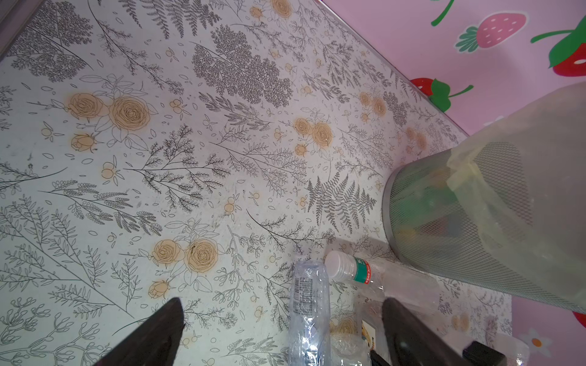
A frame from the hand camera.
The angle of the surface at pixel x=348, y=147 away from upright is 90 degrees.
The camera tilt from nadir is 28 degrees.
